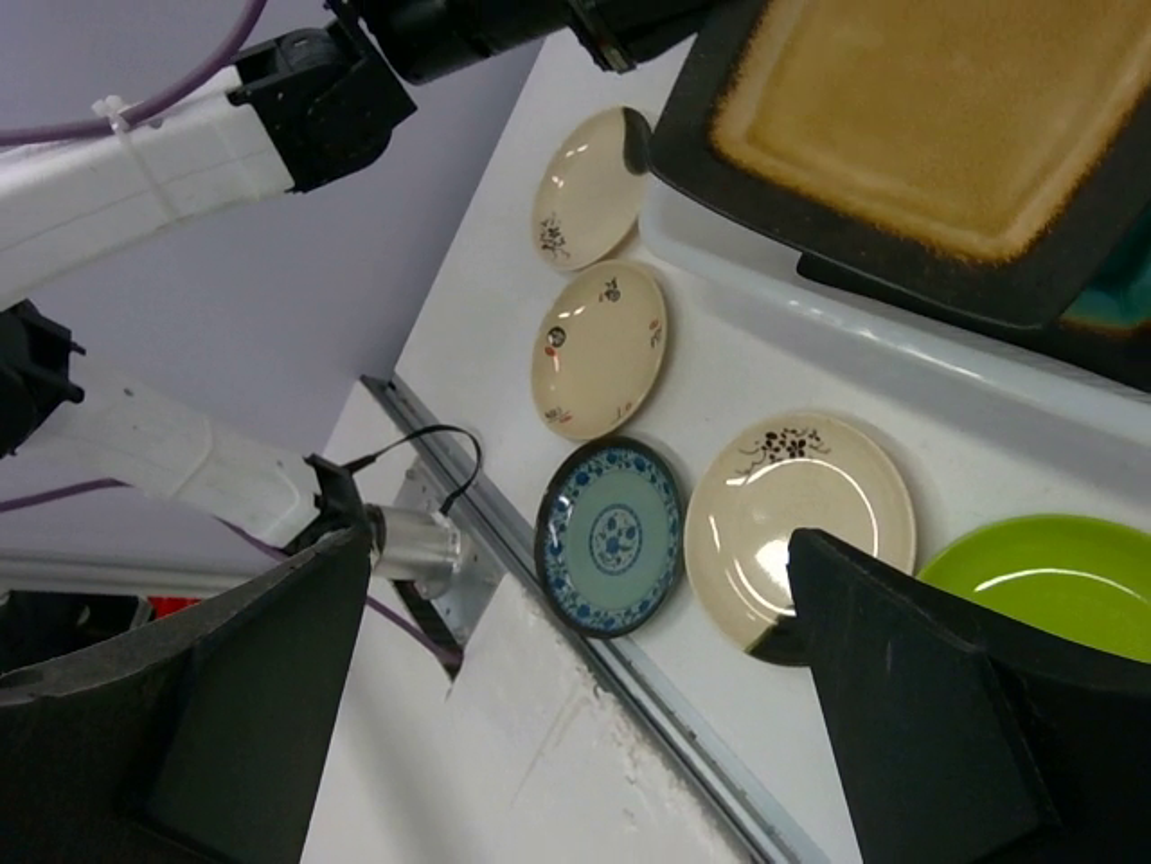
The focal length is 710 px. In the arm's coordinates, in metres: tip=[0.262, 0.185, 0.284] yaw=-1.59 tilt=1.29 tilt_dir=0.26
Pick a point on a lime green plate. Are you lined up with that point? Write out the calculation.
Lime green plate: pixel (1069, 576)
Spot straight below the gripper: (992, 619)
Gap right in the picture ≈ 0.038 m
Gap up in the picture ≈ 0.017 m
Picture right, in the arm's axes = (cos(yaw), sin(yaw)) = (cos(-1.59), sin(-1.59)) = (-0.019, -1.000)
Picture up, in the arm's axes = (-sin(yaw), cos(yaw)) = (1.000, -0.019)
Move = gap right × picture right + gap up × picture up = 0.038 × (-0.019, -1.000) + 0.017 × (1.000, -0.019) = (0.016, -0.038) m
Goal = tip + move = (0.262, 0.185) + (0.016, -0.038) = (0.278, 0.147) m
Distance to move = √(0.016² + (-0.038)²) = 0.041 m
Lined up (within 0.02 m)? 0.041 ≥ 0.02, so no
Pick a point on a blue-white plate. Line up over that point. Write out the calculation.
Blue-white plate: pixel (608, 526)
Spot straight below the gripper: (992, 619)
Gap right in the picture ≈ -0.251 m
Gap up in the picture ≈ 0.086 m
Picture right, in the arm's axes = (cos(yaw), sin(yaw)) = (cos(-1.59), sin(-1.59)) = (-0.019, -1.000)
Picture up, in the arm's axes = (-sin(yaw), cos(yaw)) = (1.000, -0.019)
Move = gap right × picture right + gap up × picture up = -0.251 × (-0.019, -1.000) + 0.086 × (1.000, -0.019) = (0.091, 0.249) m
Goal = tip + move = (0.262, 0.185) + (0.091, 0.249) = (0.353, 0.434) m
Distance to move = √(0.091² + 0.249²) = 0.265 m
Lined up already (within 0.02 m)? 0.265 ≥ 0.02, so no
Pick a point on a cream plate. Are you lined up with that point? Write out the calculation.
Cream plate: pixel (597, 355)
Spot straight below the gripper: (992, 619)
Gap right in the picture ≈ -0.254 m
Gap up in the picture ≈ 0.230 m
Picture right, in the arm's axes = (cos(yaw), sin(yaw)) = (cos(-1.59), sin(-1.59)) = (-0.019, -1.000)
Picture up, in the arm's axes = (-sin(yaw), cos(yaw)) = (1.000, -0.019)
Move = gap right × picture right + gap up × picture up = -0.254 × (-0.019, -1.000) + 0.230 × (1.000, -0.019) = (0.235, 0.250) m
Goal = tip + move = (0.262, 0.185) + (0.235, 0.250) = (0.497, 0.435) m
Distance to move = √(0.235² + 0.250²) = 0.343 m
Lined up (within 0.02 m)? 0.343 ≥ 0.02, so no
